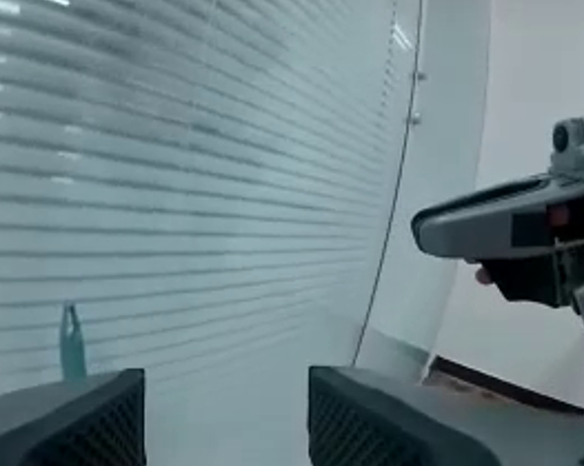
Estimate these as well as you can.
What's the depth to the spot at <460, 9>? About 106.6 centimeters.
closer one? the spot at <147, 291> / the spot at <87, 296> The spot at <87, 296>.
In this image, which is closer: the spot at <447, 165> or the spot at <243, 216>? The spot at <243, 216>.
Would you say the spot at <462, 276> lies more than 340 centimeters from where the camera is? No.
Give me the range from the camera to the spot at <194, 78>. About 32.4 centimeters.
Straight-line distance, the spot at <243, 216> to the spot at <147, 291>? About 15.6 centimeters.
